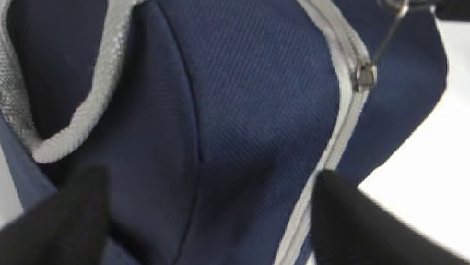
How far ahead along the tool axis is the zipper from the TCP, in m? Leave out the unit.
0.040
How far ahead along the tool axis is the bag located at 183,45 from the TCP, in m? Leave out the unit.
0.029
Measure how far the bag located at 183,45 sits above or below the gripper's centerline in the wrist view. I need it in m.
up: 0.041
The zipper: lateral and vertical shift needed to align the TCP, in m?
right: 0.045, up: 0.030
